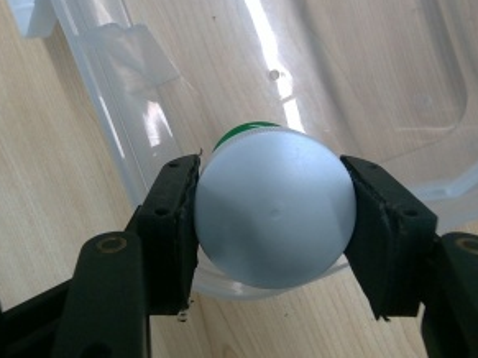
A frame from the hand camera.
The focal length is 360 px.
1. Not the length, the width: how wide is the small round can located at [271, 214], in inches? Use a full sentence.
A grasp on the small round can located at [271, 214] requires a jaw opening of about 1.5 inches.
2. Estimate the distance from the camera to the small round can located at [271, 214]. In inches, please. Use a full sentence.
The camera sees the small round can located at [271, 214] at a depth of 3.3 inches.
